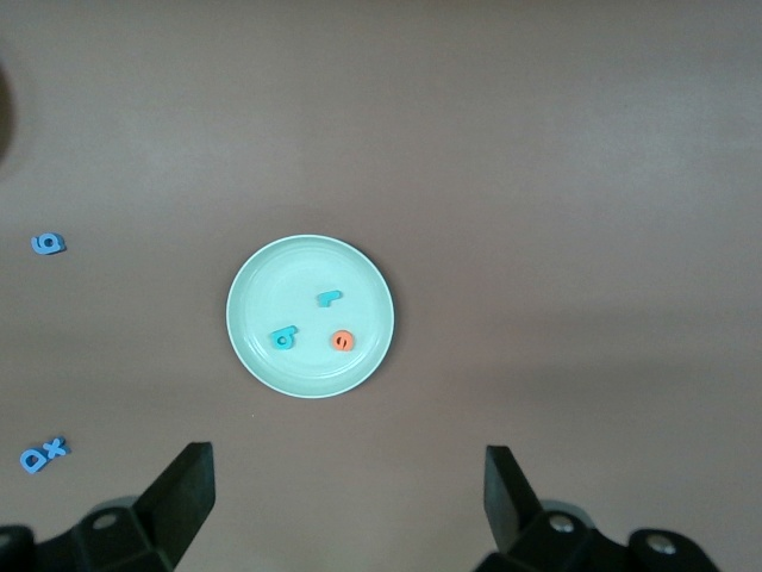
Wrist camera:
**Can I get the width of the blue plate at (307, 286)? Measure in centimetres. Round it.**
about 20 centimetres

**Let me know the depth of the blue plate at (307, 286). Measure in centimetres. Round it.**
about 56 centimetres

